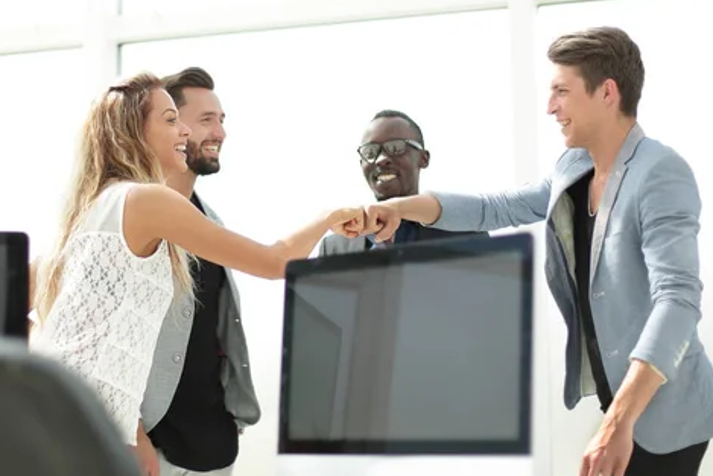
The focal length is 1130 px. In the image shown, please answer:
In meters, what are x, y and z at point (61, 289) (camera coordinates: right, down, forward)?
(-0.60, 0.11, 2.30)

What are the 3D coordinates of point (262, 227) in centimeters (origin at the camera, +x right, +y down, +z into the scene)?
(-40, -5, 479)

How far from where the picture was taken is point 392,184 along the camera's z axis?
3.60 meters

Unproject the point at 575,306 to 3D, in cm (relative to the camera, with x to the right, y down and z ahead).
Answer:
(48, 15, 247)

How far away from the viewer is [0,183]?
5.28 m

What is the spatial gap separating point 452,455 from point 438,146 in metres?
3.15

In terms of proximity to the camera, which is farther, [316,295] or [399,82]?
[399,82]

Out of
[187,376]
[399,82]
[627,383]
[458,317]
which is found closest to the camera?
[458,317]

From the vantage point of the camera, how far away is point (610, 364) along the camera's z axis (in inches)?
90.8

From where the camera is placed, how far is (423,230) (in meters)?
3.29

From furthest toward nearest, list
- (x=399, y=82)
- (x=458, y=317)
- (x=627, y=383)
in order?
(x=399, y=82) > (x=627, y=383) > (x=458, y=317)

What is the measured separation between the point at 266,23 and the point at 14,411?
432 centimetres

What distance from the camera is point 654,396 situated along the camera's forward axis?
222 cm

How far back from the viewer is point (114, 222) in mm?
2251

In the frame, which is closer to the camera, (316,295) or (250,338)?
(316,295)

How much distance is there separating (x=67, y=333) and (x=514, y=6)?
9.23 feet

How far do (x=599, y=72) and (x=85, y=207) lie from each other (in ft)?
3.83

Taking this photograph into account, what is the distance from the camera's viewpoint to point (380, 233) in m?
2.93

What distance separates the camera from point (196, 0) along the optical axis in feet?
16.5

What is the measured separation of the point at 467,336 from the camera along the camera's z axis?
151cm

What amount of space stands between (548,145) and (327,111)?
3.06ft

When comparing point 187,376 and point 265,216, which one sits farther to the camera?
point 265,216

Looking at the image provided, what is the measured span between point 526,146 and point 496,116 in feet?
0.68
